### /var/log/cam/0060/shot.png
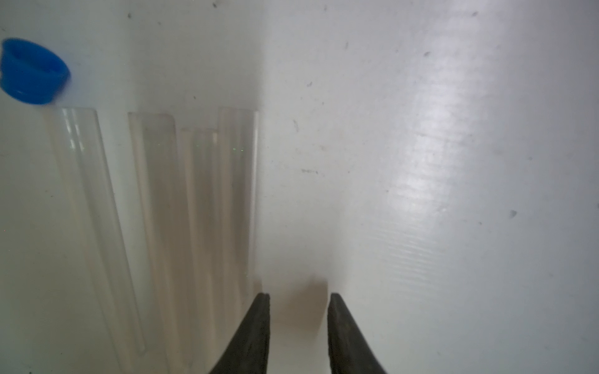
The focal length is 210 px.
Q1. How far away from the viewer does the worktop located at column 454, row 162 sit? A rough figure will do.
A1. Approx. 79 millimetres.

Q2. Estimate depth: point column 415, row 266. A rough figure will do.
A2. Approx. 94 millimetres.

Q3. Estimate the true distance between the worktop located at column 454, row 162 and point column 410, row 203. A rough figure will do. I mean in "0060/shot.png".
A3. Approx. 21 millimetres.

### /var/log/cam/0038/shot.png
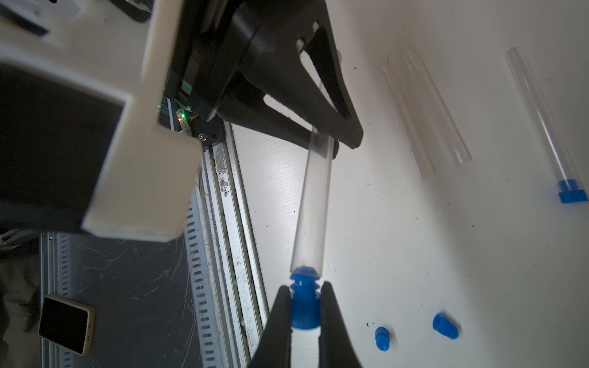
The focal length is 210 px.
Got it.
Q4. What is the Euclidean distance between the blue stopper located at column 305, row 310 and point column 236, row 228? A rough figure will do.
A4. Approx. 260 millimetres.

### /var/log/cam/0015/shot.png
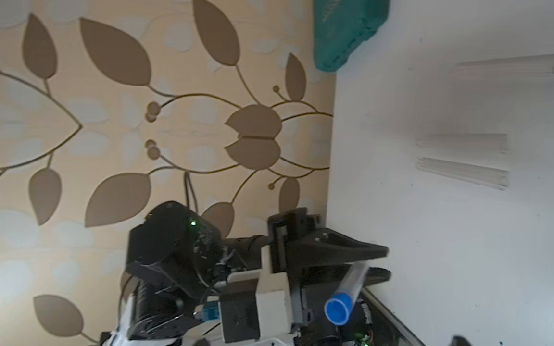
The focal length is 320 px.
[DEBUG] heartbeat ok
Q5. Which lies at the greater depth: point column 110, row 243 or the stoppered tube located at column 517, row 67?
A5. Point column 110, row 243.

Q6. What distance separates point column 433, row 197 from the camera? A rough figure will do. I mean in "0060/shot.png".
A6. Approx. 84 millimetres.

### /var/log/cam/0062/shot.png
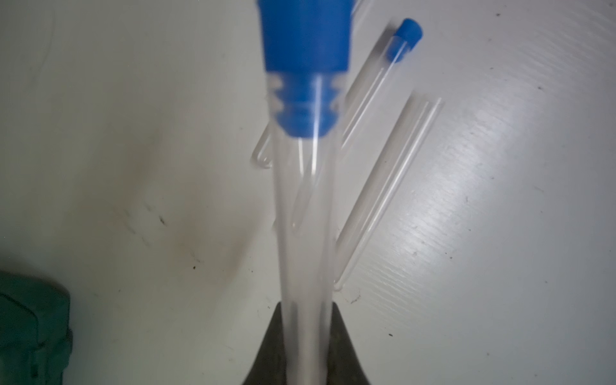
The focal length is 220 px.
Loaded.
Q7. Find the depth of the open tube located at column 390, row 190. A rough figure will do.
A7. Approx. 163 millimetres.

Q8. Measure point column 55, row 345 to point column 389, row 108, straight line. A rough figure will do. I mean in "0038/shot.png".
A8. Approx. 772 millimetres.

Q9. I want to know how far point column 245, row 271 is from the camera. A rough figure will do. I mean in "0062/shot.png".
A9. Approx. 180 millimetres.

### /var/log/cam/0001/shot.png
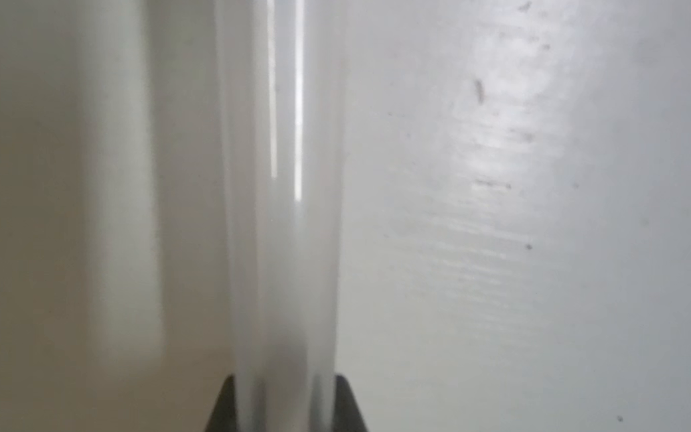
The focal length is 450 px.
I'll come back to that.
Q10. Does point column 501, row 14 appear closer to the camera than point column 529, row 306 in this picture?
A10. Yes.

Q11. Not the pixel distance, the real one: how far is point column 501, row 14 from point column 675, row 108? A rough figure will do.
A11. Approx. 37 millimetres.

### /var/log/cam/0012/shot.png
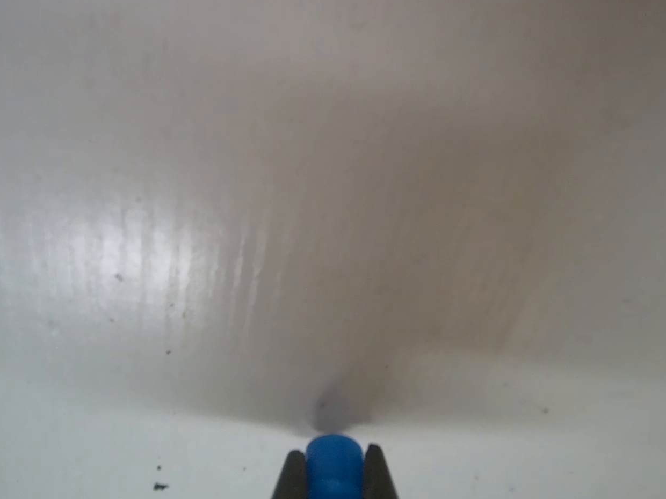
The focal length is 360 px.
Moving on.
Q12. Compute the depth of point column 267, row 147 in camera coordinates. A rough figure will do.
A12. Approx. 74 millimetres.

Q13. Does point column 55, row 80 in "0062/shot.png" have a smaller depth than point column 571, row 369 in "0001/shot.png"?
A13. No.

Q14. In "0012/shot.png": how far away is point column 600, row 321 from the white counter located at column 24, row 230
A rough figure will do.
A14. Approx. 143 millimetres.

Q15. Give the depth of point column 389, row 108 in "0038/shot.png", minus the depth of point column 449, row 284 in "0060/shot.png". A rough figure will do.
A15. 171 millimetres.

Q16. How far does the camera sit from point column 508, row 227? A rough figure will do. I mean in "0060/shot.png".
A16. Approx. 84 millimetres.

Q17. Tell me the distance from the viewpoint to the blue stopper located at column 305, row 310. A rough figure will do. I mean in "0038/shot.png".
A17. Approx. 83 millimetres.

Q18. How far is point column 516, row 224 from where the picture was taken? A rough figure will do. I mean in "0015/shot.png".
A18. Approx. 313 millimetres.

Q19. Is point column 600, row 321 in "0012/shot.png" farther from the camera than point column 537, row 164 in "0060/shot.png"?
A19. Yes.

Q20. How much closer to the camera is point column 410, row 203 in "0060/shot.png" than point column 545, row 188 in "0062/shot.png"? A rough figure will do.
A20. 70 millimetres.

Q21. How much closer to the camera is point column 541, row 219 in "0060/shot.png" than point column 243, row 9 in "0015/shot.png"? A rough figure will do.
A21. 686 millimetres.

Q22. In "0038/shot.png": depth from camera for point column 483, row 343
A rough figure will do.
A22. Approx. 213 millimetres.

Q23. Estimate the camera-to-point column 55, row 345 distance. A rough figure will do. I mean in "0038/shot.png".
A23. Approx. 436 millimetres.

